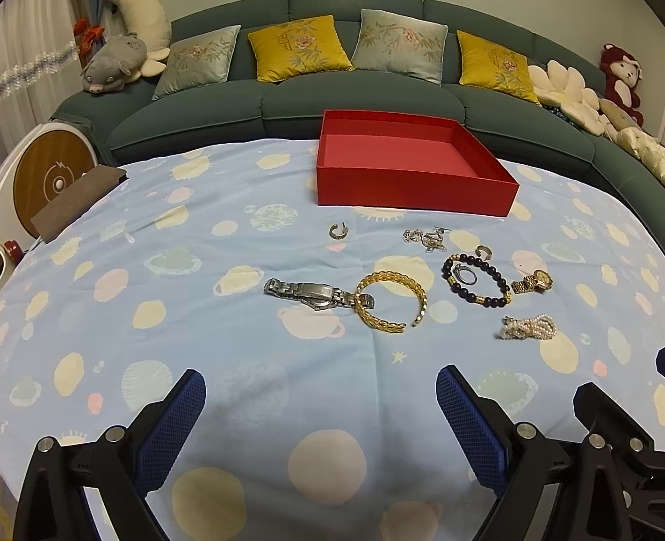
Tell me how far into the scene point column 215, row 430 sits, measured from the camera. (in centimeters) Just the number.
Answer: 16
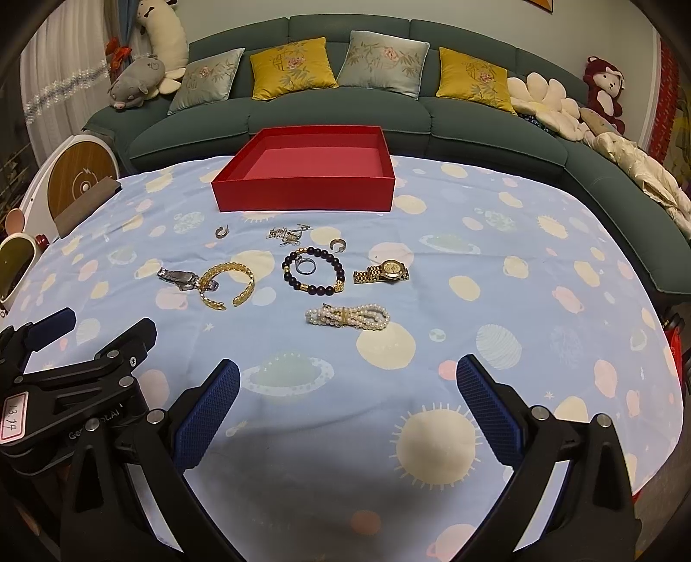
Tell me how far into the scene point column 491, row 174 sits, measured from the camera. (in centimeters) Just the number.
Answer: 44
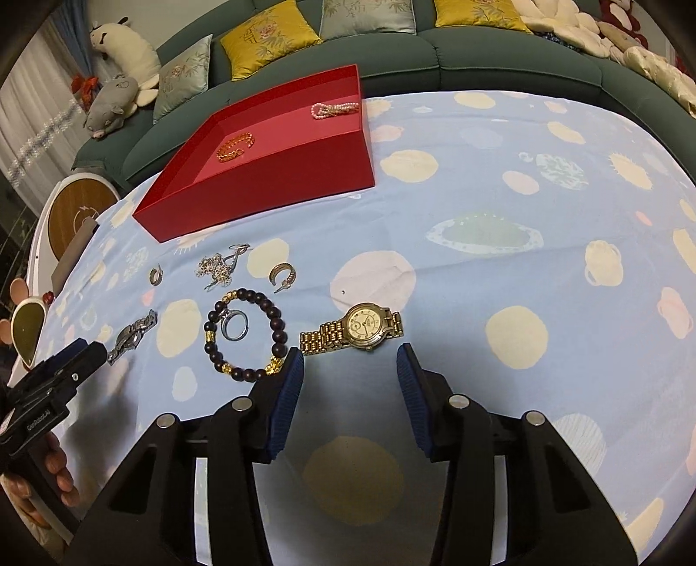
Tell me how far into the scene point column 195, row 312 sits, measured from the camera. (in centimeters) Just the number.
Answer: 18
